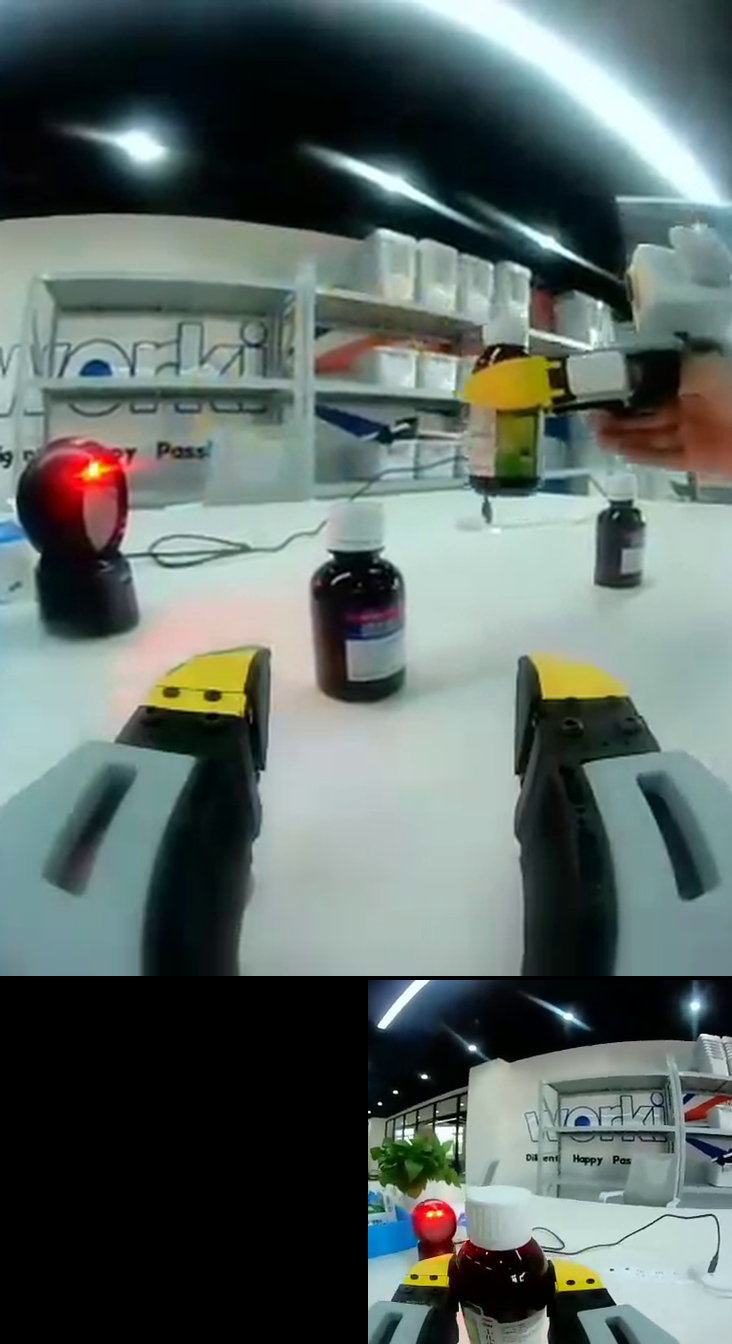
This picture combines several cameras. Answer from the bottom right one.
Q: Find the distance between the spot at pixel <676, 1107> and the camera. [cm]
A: Somewhere near 157 centimeters.
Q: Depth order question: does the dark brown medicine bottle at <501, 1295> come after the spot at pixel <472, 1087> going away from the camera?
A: no
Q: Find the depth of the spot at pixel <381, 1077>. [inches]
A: It's roughly 119 inches from the lens.
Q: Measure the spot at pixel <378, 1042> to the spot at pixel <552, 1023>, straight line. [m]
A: Estimated: 2.76 meters.
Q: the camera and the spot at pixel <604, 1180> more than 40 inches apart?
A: yes
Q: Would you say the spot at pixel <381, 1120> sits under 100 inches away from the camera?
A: no
